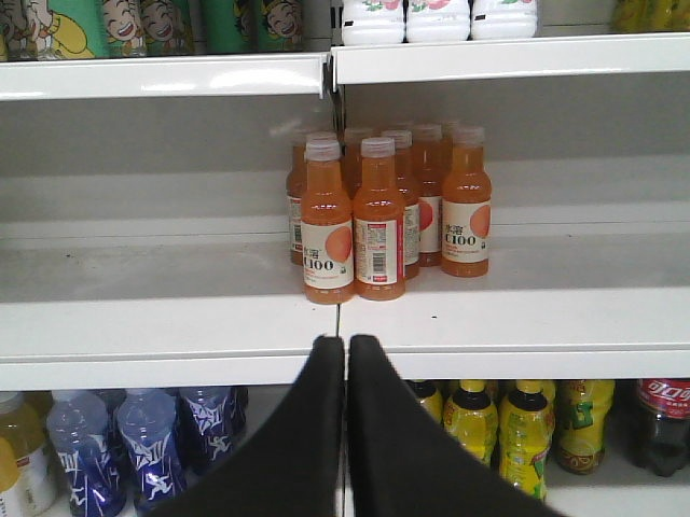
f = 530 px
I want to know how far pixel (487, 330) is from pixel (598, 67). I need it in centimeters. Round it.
~29 cm

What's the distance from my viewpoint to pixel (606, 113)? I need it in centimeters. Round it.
~80 cm

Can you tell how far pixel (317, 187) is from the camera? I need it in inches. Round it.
~25 in

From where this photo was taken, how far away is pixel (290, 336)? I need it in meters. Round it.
~0.59 m

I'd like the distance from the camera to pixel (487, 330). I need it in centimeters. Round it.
~59 cm

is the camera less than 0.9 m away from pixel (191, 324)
yes

